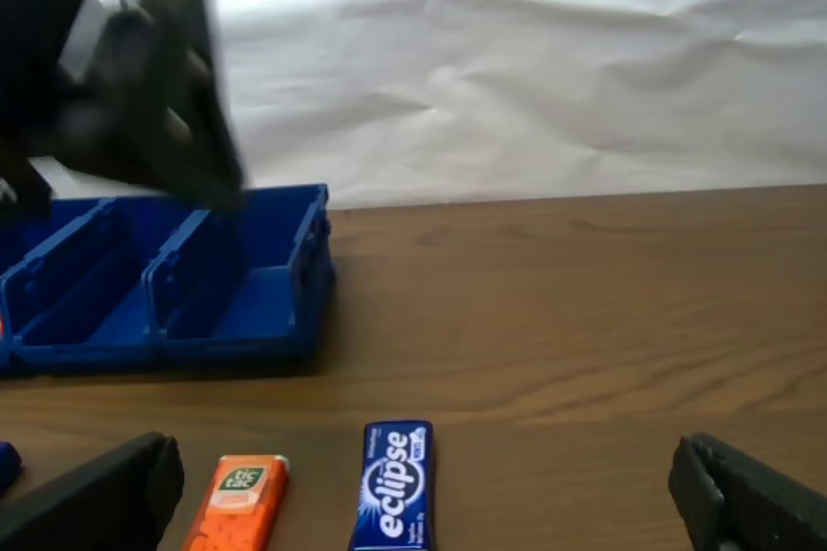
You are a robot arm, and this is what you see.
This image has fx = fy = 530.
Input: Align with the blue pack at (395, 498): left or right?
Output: Left
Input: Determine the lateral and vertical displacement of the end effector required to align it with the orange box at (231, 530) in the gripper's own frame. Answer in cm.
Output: 9.9 centimeters left / 15.6 centimeters down
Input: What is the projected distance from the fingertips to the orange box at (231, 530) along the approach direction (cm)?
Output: 8.8 centimeters
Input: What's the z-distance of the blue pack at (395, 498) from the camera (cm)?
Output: 25.8 centimeters
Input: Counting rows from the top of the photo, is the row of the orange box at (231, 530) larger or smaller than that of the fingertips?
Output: Larger
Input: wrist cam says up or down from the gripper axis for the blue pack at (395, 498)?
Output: Down
